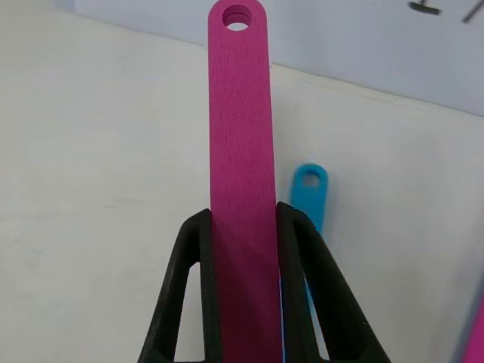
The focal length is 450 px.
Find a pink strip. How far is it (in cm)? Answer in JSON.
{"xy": [240, 160], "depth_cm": 13.0}
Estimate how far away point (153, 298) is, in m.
0.223
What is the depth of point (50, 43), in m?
0.276
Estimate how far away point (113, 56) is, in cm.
26.8
